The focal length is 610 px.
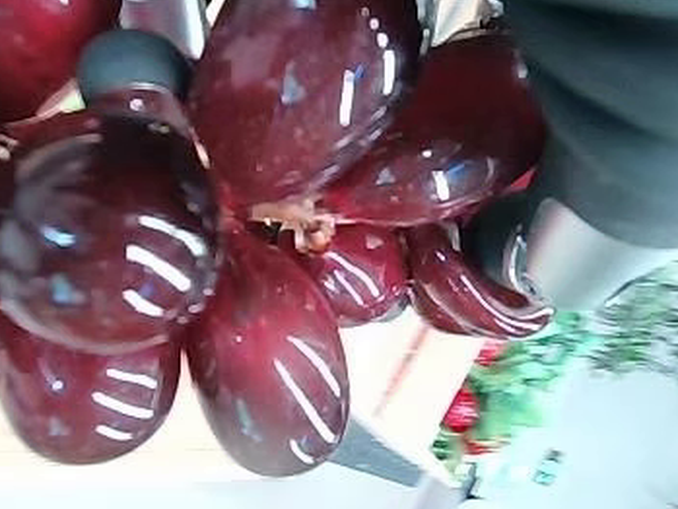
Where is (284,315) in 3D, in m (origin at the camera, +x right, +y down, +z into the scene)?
(-0.008, 0.009, 0.087)

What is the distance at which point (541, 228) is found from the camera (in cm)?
8.6

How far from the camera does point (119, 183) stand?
69 mm

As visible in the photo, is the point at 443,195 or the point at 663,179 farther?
the point at 443,195

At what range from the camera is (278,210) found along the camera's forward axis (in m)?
0.09

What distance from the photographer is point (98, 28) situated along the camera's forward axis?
0.282 ft

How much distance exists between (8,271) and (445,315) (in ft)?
0.24

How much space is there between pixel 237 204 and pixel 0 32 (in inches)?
1.35

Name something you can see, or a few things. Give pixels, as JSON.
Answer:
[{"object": "grapes", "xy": [123, 203]}]

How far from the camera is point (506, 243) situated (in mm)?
97

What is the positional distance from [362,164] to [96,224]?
1.50 inches

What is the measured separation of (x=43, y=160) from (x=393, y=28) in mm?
43

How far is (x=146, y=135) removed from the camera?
7.3 centimetres

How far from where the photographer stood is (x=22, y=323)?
2.86 inches

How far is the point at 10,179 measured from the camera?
0.244 feet

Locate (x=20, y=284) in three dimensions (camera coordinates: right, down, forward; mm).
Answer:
(-35, 4, 69)

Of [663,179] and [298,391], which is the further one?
[298,391]

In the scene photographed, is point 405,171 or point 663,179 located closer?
point 663,179
